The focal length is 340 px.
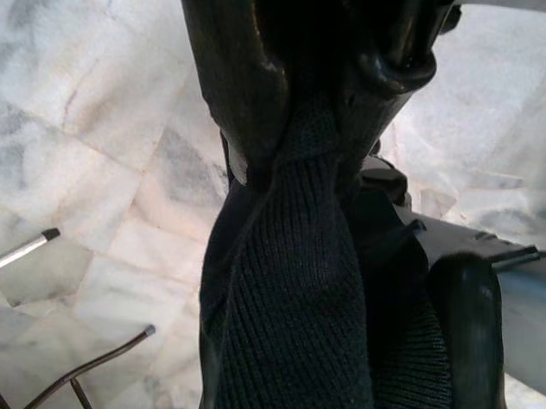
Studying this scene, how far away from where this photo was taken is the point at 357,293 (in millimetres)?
66

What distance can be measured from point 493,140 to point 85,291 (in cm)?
111.2

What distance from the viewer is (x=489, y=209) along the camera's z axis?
0.886m

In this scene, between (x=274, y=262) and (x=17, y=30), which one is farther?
(x=17, y=30)

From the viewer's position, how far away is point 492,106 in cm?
77.3

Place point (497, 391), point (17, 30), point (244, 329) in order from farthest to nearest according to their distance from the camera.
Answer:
point (17, 30) > point (497, 391) > point (244, 329)

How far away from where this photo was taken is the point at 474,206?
880mm

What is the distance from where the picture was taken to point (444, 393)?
0.081m

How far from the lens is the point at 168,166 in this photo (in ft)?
2.650

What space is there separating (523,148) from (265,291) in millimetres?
973

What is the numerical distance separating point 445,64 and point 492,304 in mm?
779

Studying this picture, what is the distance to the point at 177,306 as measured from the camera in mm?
985

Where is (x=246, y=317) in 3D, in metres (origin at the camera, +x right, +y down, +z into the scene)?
(-0.005, 0.020, 0.061)

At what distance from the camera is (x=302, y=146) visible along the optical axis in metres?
0.061

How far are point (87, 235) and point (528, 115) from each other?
3.581 feet

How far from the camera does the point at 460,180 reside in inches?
33.33

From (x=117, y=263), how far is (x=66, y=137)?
0.341 metres

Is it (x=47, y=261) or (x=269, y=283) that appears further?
(x=47, y=261)

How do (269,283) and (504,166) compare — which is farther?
(504,166)

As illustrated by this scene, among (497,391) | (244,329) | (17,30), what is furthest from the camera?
(17,30)

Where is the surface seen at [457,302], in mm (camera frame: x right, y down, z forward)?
(47, 25, 87)

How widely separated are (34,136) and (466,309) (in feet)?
2.995

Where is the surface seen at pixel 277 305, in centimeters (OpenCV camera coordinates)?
(0.1, 1.8, 6.1)
